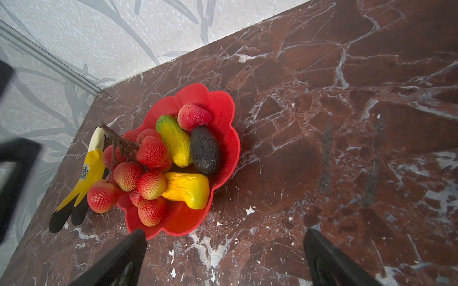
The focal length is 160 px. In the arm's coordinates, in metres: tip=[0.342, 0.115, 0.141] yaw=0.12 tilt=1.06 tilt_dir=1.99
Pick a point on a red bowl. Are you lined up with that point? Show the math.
Red bowl: at (182, 221)
Spot straight below the gripper: (271, 238)
Error right in the image ≈ -0.112 m
Error up in the image ≈ 0.022 m
Image right, in the arm's axes = (cos(yaw), sin(yaw)) = (cos(0.12), sin(0.12)) = (0.993, 0.120)
Image up, in the arm's axes = (-sin(yaw), cos(yaw)) = (-0.120, 0.993)
Move = error right · image right + error up · image up = -0.112 · (0.993, 0.120) + 0.022 · (-0.120, 0.993) = (-0.114, 0.008) m
Target = tip + move = (0.342, 0.115) + (-0.114, 0.008) = (0.228, 0.123) m
Length of the move = √((-0.114)² + 0.008²) = 0.114 m
Lined up (within 0.02 m)? 0.114 ≥ 0.02, so no
